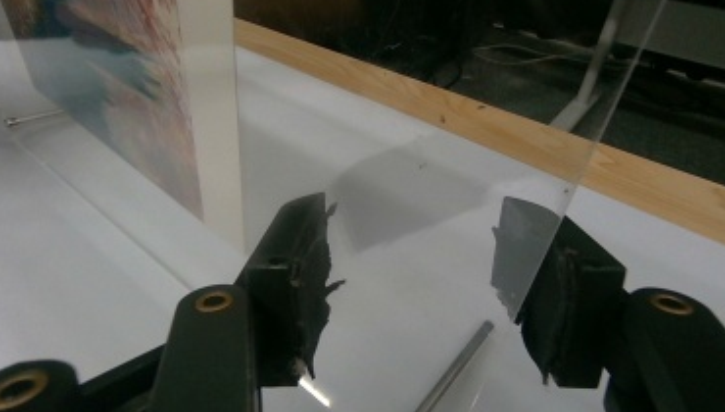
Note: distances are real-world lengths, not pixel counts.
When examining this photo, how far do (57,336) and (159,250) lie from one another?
5.6 cm

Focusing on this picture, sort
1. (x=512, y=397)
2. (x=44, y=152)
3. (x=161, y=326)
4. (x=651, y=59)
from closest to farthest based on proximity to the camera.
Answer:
(x=512, y=397) → (x=161, y=326) → (x=44, y=152) → (x=651, y=59)

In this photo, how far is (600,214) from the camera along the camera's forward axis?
23.8 centimetres

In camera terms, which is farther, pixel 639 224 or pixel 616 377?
pixel 639 224

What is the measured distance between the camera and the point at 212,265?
0.213 metres

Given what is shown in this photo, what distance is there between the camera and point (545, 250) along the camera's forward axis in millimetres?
80

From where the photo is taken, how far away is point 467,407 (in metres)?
0.162

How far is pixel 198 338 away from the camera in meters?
0.063

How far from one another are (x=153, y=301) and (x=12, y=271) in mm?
76

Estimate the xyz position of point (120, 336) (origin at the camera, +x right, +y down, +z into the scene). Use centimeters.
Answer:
(-10.4, 5.6, 18.4)

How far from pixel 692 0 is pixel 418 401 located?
1.775m

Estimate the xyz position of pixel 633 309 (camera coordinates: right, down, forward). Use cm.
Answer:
(4.3, 1.6, 6.6)

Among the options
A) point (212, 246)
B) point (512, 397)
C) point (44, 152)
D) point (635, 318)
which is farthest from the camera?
point (44, 152)

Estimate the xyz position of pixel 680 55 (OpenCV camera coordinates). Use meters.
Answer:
(1.096, -0.516, 1.434)

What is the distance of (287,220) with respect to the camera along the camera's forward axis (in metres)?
0.092

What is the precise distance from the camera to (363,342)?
0.594 ft

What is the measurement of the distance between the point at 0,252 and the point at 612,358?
0.271 metres

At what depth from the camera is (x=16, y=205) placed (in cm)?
24.4

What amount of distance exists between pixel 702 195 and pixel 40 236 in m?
0.402

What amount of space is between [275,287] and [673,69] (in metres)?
2.071

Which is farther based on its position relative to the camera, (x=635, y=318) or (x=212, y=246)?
(x=212, y=246)

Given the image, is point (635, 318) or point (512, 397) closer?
point (635, 318)

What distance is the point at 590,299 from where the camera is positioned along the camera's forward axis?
7.2 centimetres
